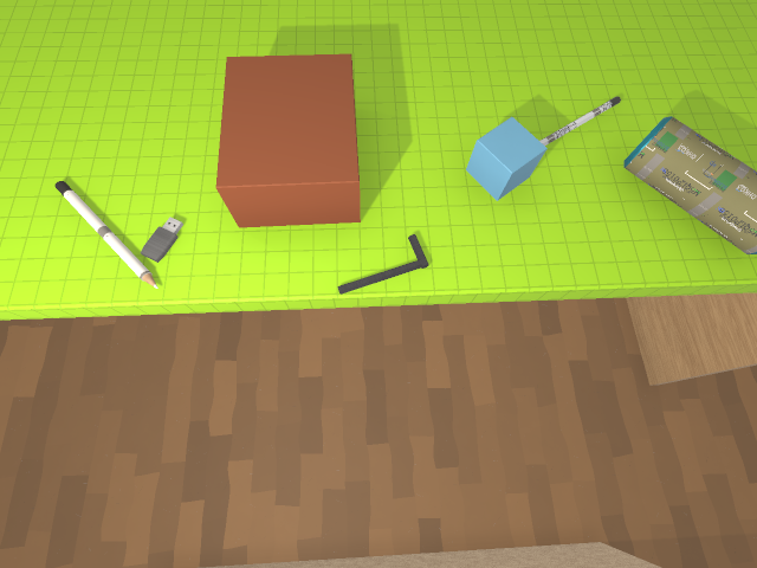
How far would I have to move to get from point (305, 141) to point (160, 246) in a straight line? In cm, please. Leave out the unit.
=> 15
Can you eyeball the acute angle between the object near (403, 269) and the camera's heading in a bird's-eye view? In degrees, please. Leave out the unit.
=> 65
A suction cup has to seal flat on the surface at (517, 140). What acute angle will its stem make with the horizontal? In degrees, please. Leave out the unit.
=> 90
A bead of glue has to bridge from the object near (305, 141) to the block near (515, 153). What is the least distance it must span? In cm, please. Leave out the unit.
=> 10
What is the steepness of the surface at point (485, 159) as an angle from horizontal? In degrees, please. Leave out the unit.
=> 89
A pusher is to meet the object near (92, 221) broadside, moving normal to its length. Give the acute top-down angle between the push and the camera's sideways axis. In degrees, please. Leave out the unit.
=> 51
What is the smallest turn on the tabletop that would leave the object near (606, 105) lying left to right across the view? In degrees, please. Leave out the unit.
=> 34
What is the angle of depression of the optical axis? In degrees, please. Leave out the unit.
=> 69
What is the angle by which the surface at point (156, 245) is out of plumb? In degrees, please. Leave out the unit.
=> 89
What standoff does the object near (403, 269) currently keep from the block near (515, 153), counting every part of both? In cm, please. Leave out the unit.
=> 8
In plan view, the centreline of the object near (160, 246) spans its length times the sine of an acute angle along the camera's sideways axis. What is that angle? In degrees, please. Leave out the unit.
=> 21
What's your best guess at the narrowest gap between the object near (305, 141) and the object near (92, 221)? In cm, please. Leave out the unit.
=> 8
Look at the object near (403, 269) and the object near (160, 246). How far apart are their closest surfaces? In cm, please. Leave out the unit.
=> 15
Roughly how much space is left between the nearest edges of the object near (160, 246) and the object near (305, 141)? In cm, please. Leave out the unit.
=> 5
